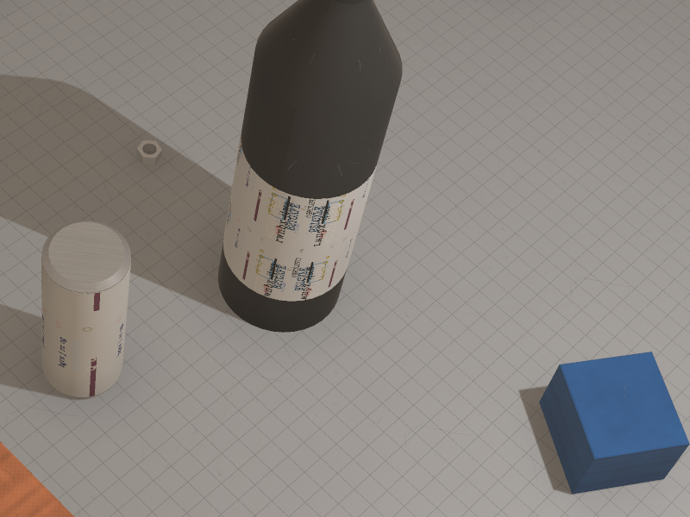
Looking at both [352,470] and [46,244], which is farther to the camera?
[352,470]

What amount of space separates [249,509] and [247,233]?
0.178 meters

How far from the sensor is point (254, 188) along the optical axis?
3.087 feet

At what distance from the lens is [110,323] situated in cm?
92.9

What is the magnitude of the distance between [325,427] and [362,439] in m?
0.026

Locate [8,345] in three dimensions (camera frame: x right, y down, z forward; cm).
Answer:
(-22.6, 5.8, 101.0)

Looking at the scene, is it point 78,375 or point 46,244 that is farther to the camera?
point 78,375

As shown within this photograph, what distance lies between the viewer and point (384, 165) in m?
1.152

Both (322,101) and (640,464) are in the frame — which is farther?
(640,464)

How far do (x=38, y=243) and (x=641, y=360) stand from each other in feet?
1.397

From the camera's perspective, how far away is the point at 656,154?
1203 mm

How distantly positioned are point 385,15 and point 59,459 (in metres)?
0.481

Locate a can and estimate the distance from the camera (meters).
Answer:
(84, 307), 0.902 meters

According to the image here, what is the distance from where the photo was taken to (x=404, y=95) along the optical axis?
3.924ft

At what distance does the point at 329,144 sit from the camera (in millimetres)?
882

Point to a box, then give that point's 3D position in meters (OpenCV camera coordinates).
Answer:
(612, 422), at (0.176, 0.108, 0.989)

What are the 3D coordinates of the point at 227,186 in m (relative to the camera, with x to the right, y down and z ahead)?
(-0.087, -0.053, 1.116)

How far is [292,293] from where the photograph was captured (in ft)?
3.315

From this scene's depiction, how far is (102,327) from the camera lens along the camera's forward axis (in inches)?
36.45
